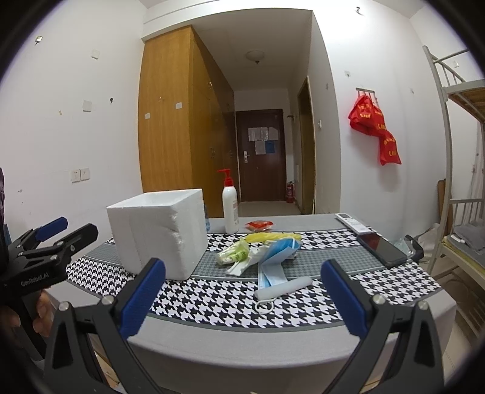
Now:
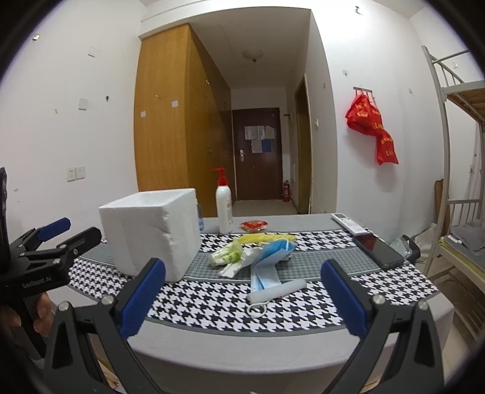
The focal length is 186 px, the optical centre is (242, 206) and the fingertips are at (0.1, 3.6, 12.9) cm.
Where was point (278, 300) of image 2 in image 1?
[284, 297]
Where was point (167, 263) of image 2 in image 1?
[173, 262]
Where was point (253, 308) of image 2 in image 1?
[260, 305]
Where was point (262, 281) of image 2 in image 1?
[269, 279]
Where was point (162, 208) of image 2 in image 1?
[171, 207]
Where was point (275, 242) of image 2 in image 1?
[281, 241]
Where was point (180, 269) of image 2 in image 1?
[187, 267]
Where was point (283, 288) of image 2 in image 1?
[289, 286]
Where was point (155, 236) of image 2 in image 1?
[163, 235]
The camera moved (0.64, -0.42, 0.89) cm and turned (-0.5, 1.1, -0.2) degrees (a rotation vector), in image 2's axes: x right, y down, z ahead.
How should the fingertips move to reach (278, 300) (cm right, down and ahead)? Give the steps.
Same point in image 1: (284, 297)
Lens distortion: too large to triangulate
Depth by eye ≈ 28.0 cm
Right of the camera ≈ 5.9 cm
Down from the camera ≈ 15.9 cm
From the fingertips = (right, down, depth) − fingertips = (5.9, 15.9, 28.0) − (0.1, 3.6, 12.9) = (5.8, 12.3, 15.1) cm
Between the fingers? no
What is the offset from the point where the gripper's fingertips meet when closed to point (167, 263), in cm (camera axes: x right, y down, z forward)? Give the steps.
Same point in image 1: (173, 262)
Lens distortion: small
Corrected for the turn = (173, 262) rotated by (0.5, -1.1, 0.2) degrees = (169, 260)
Shift in y = 260 − 263 = -3 px, too small to triangulate
Depth by eye ≈ 32.3 cm
Right of the camera ≈ -14.3 cm
Down from the camera ≈ 10.9 cm
From the fingertips = (right, down, depth) − fingertips = (-14.3, 10.9, 32.3) − (0.1, 3.6, 12.9) = (-14.4, 7.3, 19.4) cm
Between the fingers? no
